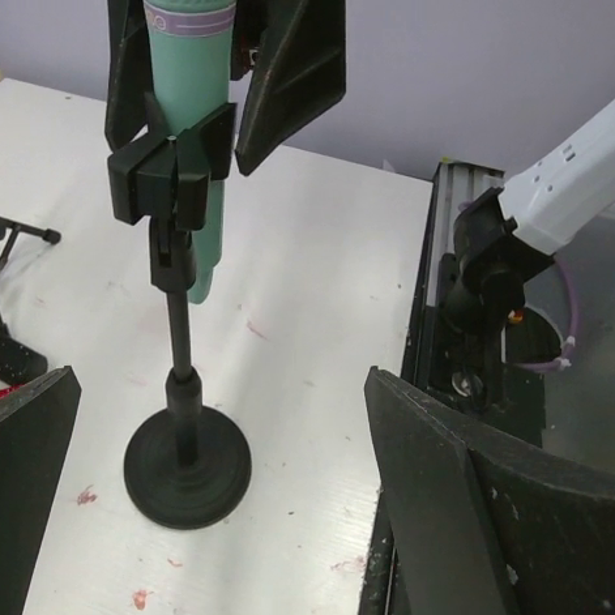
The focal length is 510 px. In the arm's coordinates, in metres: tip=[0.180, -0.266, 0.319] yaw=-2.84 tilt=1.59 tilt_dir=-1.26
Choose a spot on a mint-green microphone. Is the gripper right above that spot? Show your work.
Mint-green microphone: at (191, 31)
Spot straight below the gripper: (216, 609)
Error right in the picture ≈ -0.015 m
Error up in the picture ≈ 0.123 m
Picture right, in the arm's axes = (cos(yaw), sin(yaw)) = (cos(-2.84), sin(-2.84)) = (-0.955, -0.297)
Picture up, in the arm's axes = (-sin(yaw), cos(yaw)) = (0.297, -0.955)
Move = error right × picture right + error up × picture up = -0.015 × (-0.955, -0.297) + 0.123 × (0.297, -0.955) = (0.051, -0.113) m
New position = tip + move = (0.180, -0.266) + (0.051, -0.113) = (0.231, -0.379) m
Distance to move = √(0.051² + (-0.113)²) = 0.124 m
Lined up (within 0.02 m)? 0.124 ≥ 0.02, so no
